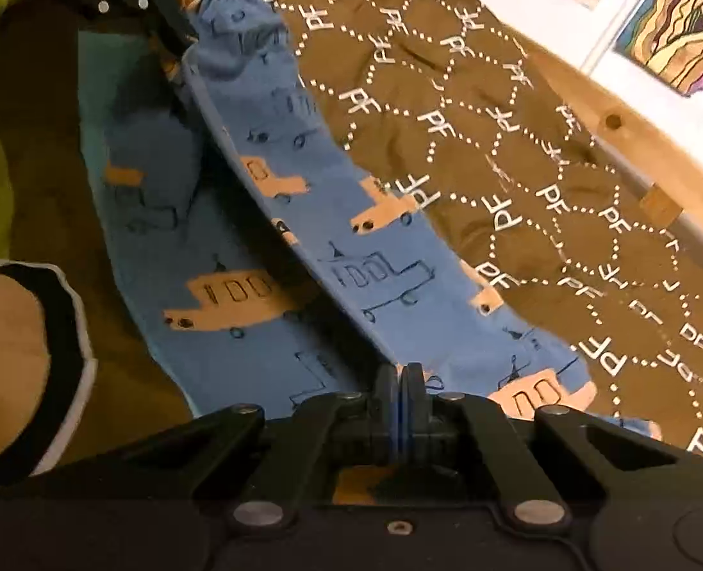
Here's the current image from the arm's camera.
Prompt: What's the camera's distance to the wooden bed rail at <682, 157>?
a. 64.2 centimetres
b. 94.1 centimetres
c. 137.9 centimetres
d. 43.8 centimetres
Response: d.

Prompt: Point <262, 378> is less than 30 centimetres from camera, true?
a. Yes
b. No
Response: a.

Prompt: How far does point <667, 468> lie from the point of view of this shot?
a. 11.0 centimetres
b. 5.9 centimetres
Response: b.

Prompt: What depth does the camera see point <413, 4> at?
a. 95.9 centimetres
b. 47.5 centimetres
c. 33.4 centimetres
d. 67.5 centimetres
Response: b.

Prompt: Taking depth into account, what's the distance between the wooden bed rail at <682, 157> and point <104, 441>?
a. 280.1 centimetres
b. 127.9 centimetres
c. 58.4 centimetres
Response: c.

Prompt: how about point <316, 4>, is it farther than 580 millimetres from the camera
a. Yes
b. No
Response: b.

